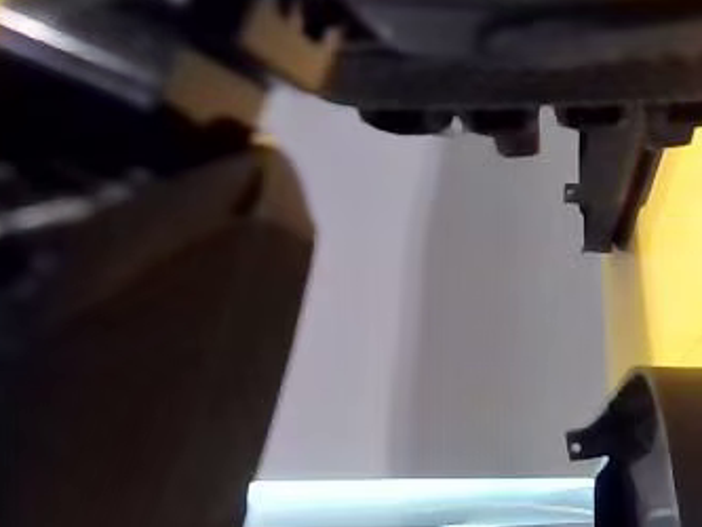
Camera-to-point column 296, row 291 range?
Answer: around 81 millimetres
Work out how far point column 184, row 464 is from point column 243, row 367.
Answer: around 11 millimetres
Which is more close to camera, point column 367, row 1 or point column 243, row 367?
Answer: point column 367, row 1
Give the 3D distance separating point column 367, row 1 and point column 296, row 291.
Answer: around 38 millimetres
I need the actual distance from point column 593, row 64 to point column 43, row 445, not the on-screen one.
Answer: around 59 millimetres
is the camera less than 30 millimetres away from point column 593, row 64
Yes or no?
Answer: no
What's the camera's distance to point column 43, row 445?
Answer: around 57 millimetres
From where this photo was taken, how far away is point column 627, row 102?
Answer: around 69 millimetres
